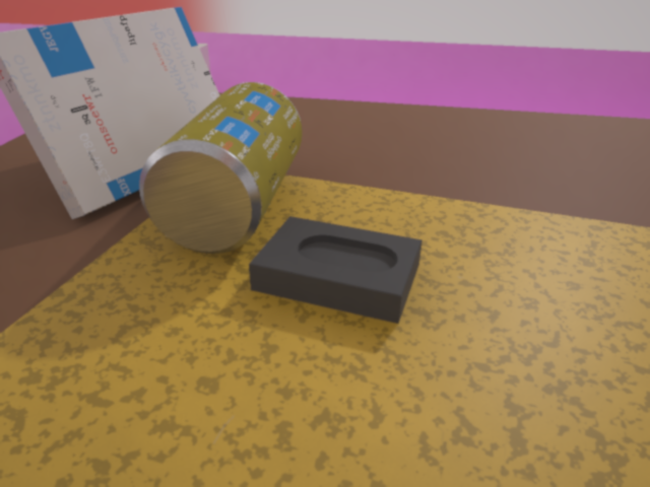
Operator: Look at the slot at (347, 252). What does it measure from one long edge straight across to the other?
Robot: 2.6cm
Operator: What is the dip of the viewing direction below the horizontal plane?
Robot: 31°
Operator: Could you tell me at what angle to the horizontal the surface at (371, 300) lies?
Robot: 90°
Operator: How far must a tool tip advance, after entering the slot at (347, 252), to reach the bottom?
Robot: 0.5cm
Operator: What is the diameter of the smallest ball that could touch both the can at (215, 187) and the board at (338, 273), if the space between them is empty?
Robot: 0.9cm
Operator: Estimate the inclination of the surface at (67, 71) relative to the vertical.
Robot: 26°
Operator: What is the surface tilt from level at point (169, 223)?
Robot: 90°
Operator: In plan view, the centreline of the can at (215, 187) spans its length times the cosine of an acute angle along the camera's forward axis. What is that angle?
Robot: 8°
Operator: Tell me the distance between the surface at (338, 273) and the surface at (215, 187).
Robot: 7.7cm
